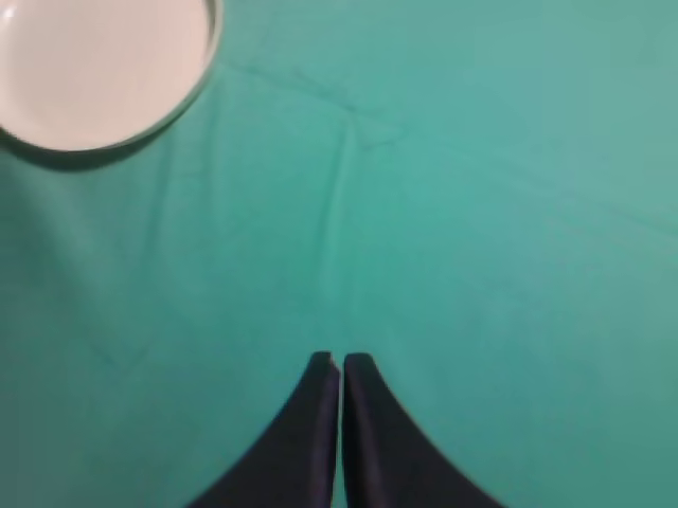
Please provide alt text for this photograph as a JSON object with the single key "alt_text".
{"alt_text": "A pale round object partly visible at the upper left of a creased teal surface, with dark gripper fingers at the bottom edge."}
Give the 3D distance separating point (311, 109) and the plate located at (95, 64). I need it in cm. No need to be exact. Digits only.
15
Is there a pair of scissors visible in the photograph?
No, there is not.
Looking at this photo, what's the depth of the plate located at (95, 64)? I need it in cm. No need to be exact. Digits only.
36
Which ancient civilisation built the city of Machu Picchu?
The Inca civilisation
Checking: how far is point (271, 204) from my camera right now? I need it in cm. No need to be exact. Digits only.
33
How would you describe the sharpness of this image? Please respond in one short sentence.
The image is somewhat soft and lacks fine detail.
